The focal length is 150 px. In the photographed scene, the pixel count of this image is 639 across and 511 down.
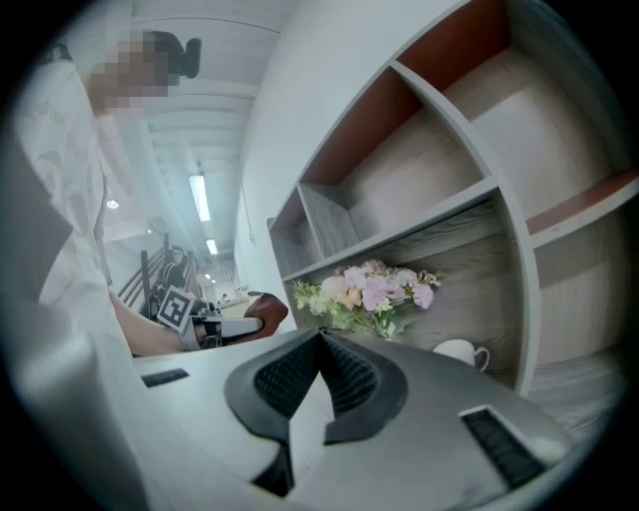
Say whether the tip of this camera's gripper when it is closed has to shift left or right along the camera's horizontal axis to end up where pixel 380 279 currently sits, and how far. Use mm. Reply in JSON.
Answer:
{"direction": "right", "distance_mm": 113}

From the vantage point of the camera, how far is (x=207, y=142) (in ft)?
4.467

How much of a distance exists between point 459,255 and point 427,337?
0.201 m

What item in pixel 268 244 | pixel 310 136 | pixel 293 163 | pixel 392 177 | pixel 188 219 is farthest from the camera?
pixel 188 219

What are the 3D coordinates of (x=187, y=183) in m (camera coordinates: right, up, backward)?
(-2.046, 1.056, -1.744)

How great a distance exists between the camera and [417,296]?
0.782 feet

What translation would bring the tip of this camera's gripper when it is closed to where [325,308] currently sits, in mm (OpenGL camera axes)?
(19, -68, -198)

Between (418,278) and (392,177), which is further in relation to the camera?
(392,177)

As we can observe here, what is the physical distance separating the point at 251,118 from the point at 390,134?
5.562ft

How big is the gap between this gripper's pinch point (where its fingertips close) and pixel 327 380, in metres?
0.047

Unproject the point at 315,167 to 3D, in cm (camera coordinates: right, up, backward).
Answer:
(-1.2, 19.6, -32.1)

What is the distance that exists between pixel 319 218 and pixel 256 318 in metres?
0.255

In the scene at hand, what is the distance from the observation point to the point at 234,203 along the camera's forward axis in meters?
2.648

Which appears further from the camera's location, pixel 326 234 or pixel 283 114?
pixel 283 114

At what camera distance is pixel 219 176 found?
6.370ft

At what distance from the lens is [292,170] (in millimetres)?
667

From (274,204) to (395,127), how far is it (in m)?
0.813

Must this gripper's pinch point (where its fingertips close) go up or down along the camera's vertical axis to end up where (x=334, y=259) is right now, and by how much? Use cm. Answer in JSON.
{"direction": "up", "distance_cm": 3.6}

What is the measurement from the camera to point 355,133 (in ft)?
0.811

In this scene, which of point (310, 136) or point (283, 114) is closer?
point (310, 136)

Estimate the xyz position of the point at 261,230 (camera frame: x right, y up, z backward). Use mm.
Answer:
(-516, 189, -1256)

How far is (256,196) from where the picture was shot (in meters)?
1.244

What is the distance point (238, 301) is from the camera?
132.0cm

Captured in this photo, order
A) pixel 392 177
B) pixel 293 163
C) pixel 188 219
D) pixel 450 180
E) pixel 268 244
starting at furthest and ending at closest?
1. pixel 188 219
2. pixel 268 244
3. pixel 293 163
4. pixel 392 177
5. pixel 450 180

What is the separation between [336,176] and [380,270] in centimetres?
27.0

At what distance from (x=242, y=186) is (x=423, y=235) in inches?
82.81

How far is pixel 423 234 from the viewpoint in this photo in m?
0.252
